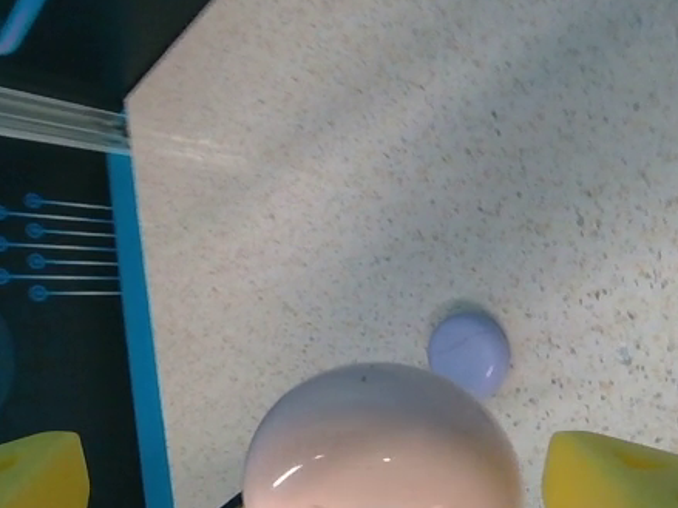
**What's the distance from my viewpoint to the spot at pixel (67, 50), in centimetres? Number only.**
62

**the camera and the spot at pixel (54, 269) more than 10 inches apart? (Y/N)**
Y.

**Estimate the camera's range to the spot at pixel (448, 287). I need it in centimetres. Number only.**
38

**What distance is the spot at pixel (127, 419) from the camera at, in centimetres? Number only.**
67

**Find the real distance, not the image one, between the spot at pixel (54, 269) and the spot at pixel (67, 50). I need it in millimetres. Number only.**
241

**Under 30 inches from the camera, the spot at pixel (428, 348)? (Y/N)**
Y.

